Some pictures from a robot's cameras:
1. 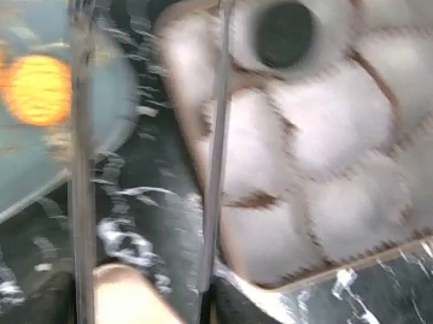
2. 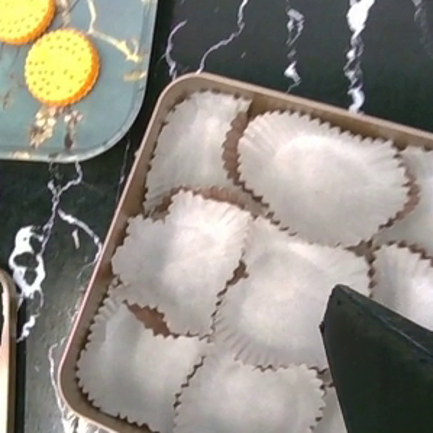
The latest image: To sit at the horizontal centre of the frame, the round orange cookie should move right.
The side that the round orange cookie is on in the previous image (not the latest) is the left.
